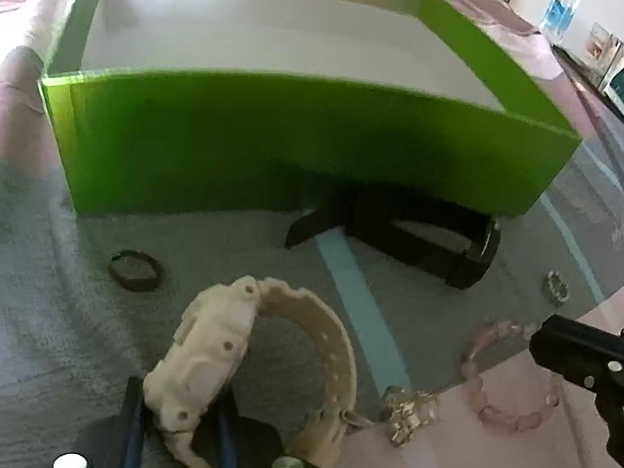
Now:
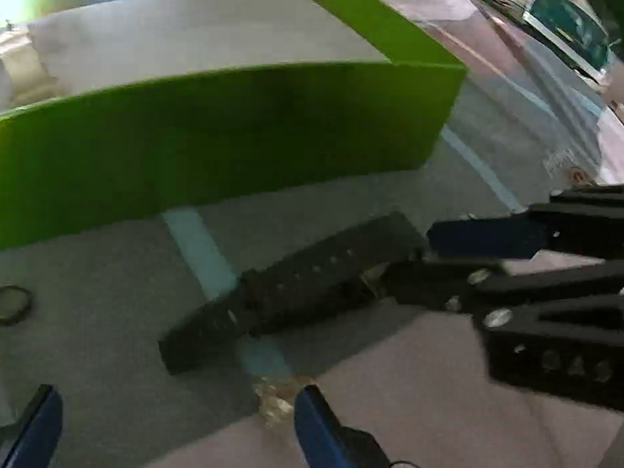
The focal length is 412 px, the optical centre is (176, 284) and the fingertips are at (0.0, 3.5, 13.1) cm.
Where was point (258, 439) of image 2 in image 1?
[381, 450]
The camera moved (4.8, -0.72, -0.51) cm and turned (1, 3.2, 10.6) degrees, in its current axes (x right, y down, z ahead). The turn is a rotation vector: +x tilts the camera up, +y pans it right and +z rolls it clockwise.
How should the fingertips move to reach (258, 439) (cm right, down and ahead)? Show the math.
Same point in image 1: (381, 450)
Lens distortion: too large to triangulate
Depth by eye ≈ 13.9 cm
Right of the camera ≈ 3.0 cm
Down from the camera ≈ 5.6 cm
From the fingertips = (right, down, depth) − fingertips = (3.0, 5.6, 13.9) − (0.0, 3.5, 13.1) = (3.0, 2.1, 0.8) cm
Is that point where the fingertips would close? no
